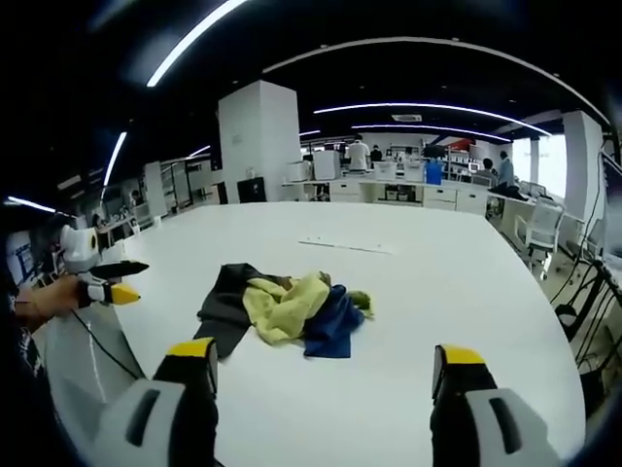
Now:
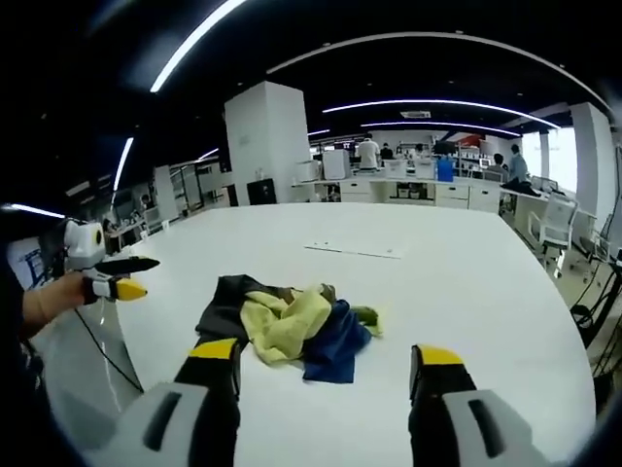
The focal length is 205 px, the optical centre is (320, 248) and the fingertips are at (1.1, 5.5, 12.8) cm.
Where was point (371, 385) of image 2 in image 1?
[368, 360]
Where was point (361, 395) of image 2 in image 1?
[358, 369]
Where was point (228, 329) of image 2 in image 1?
[231, 314]
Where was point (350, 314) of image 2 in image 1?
[345, 298]
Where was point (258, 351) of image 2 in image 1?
[260, 333]
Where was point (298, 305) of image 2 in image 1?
[298, 289]
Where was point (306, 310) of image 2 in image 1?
[306, 293]
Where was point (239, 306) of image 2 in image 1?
[241, 293]
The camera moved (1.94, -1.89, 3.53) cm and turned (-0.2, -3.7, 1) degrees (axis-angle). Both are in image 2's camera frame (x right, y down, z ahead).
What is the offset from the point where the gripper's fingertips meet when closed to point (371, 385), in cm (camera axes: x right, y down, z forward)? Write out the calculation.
Match in image 1: (368, 360)
Lens distortion: too large to triangulate
Depth ~ 21.0 cm
Right of the camera ~ 6.4 cm
Down from the camera ~ 17.1 cm
From the fingertips = (right, down, depth) - fingertips = (6.4, 17.1, 21.0) - (1.1, 5.5, 12.8) = (5.3, 11.6, 8.2) cm
Would closing now pinch that exact spot? no
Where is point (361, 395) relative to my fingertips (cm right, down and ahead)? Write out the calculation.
Match in image 1: (358, 369)
Lens distortion: too large to triangulate
Depth ~ 19.9 cm
Right of the camera ~ 4.9 cm
Down from the camera ~ 17.7 cm
From the fingertips = (right, down, depth) - fingertips = (4.9, 17.7, 19.9) - (1.1, 5.5, 12.8) = (3.8, 12.2, 7.1) cm
Would closing now pinch that exact spot? no
